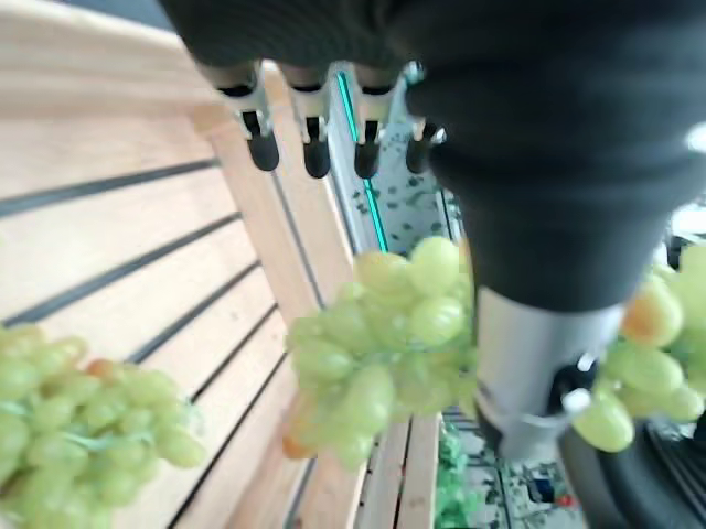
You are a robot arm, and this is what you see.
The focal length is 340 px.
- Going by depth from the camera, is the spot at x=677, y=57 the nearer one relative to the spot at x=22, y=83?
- Yes.
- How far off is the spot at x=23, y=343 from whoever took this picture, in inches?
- 6.9 inches.
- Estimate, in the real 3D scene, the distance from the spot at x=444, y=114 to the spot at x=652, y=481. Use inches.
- 10.1 inches.
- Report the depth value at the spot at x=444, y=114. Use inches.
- 2.4 inches.
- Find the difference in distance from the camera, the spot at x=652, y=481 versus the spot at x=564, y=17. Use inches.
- 6.3 inches.
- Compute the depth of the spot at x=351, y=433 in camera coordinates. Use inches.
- 4.9 inches.
